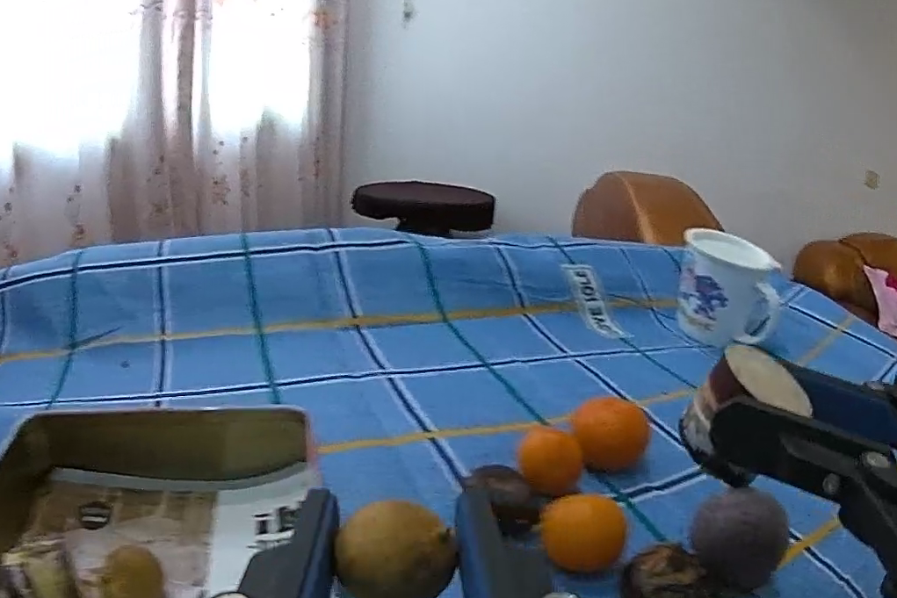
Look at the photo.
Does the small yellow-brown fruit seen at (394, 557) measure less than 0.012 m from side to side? No
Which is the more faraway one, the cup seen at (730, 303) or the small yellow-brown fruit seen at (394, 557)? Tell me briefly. the cup
